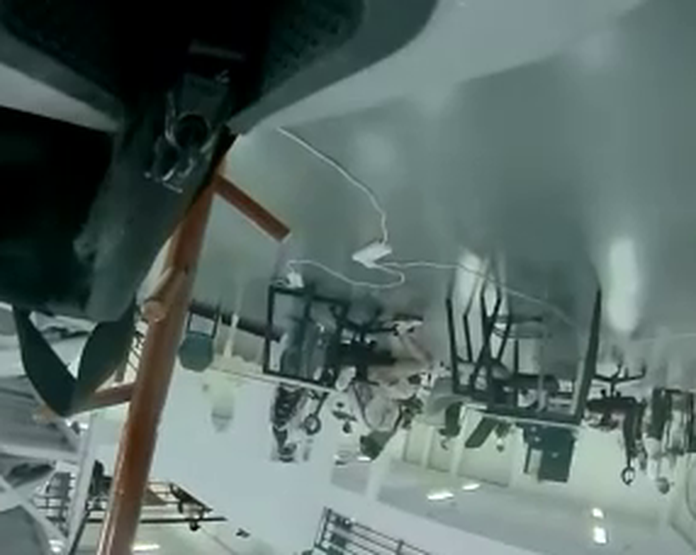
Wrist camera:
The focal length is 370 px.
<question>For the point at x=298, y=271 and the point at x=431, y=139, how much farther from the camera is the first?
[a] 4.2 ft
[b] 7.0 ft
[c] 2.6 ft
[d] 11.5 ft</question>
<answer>[a]</answer>
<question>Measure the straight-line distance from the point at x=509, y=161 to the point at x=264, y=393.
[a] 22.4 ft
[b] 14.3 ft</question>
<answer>[b]</answer>
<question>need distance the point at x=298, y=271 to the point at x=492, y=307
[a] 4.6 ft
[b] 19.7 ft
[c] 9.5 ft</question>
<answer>[a]</answer>
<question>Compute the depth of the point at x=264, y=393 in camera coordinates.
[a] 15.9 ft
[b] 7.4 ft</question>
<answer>[a]</answer>
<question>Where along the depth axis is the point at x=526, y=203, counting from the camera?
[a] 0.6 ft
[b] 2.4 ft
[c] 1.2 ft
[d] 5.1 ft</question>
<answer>[d]</answer>
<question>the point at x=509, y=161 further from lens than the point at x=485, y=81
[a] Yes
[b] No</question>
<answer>[a]</answer>
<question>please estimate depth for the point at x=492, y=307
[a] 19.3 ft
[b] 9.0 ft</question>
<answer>[b]</answer>
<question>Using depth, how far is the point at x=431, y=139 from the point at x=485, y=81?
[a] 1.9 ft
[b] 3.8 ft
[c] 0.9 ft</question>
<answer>[c]</answer>
